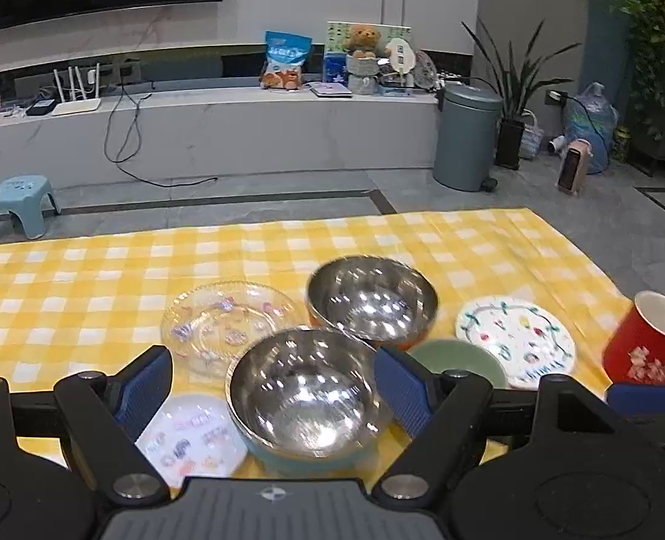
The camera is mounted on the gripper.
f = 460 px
how far away is the surface at (218, 198) from the camera in this shot
I need it in meters. No need to be exact. Format: JSON
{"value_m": 1.6}

Camera-wise, the surface at (426, 156) or the surface at (286, 347), which is closer? Format: JSON
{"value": "surface at (286, 347)"}

Give me the depth of the surface at (285, 21). I need it in meters. No need to be exact. Format: JSON
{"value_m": 1.7}

Check whether the distance from the camera to the surface at (239, 263) exceeds 0.3 m. Format: JSON
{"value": true}

the camera and the surface at (233, 318) less than 0.2 m apart? Format: JSON
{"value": false}

Estimate depth: the surface at (549, 105). I need it in meters. No need to be exact. Format: JSON
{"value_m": 2.2}

